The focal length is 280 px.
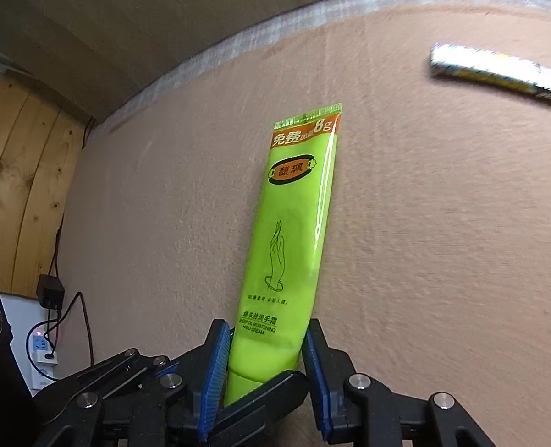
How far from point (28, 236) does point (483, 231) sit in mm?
655

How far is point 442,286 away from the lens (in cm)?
10.8

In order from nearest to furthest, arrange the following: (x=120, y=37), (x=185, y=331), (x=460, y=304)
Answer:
(x=460, y=304)
(x=185, y=331)
(x=120, y=37)

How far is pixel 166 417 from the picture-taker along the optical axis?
0.059m

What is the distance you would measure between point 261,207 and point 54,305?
1.463 ft

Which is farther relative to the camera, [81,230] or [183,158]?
[81,230]

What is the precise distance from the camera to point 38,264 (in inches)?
16.43

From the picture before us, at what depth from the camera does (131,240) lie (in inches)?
10.30

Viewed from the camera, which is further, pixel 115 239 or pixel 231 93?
pixel 115 239

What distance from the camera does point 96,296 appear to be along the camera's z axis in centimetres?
28.7

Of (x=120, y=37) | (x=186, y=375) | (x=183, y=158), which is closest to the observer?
(x=186, y=375)

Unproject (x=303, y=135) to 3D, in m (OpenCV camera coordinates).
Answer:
(0.015, -0.046, 0.141)

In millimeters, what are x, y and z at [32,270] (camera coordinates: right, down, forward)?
(-483, 78, 404)

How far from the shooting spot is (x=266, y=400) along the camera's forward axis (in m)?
0.083

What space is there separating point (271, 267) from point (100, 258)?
28.0 centimetres

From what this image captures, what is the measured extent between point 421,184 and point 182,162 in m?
0.197

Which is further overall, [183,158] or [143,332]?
[183,158]

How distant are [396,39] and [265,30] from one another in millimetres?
146

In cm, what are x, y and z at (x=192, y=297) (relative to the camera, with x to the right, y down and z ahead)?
(-5.9, 5.2, 18.9)

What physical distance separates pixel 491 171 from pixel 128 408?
0.174m

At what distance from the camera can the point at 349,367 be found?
0.084 metres

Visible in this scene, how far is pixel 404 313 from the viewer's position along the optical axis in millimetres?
115

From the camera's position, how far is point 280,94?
7.77 inches
